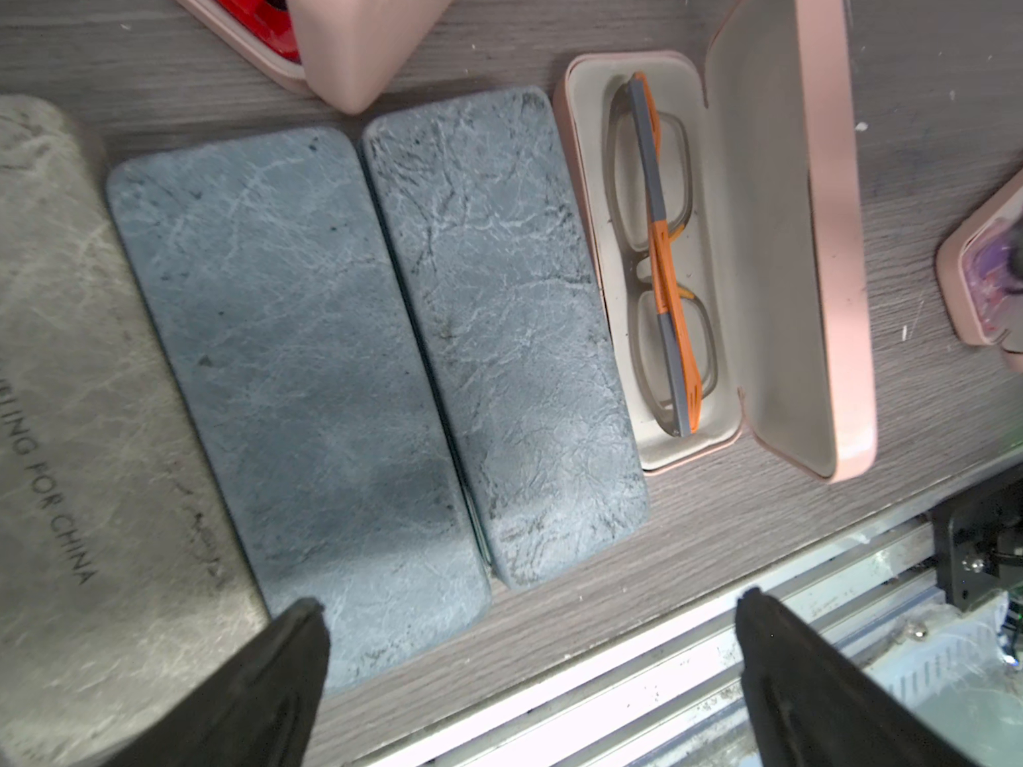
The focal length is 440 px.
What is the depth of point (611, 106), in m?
0.186
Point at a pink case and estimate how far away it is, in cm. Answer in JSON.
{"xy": [357, 30], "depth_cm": 10.2}
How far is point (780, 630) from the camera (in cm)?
8.1
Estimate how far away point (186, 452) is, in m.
0.121
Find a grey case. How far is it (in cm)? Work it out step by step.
Location: (468, 168)
Endpoints: (427, 358), (603, 309)
Apparent size = sqrt((603 - 427)^2 + (358 - 309)^2) = 183 px
Actual size ≈ 6.4 cm
Depth = focal length * actual size / apparent size = 440 * 6.4 / 183 = 15.4 cm
